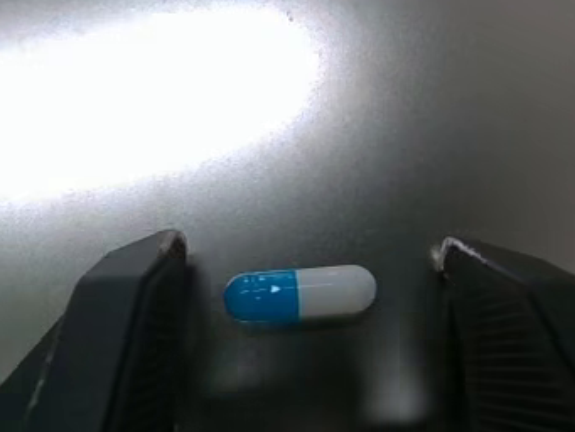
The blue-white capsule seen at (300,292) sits 4.0 inches from the camera.
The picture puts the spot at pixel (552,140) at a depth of 4.5 inches.
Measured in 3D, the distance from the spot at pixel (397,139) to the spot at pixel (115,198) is 1.9 inches.
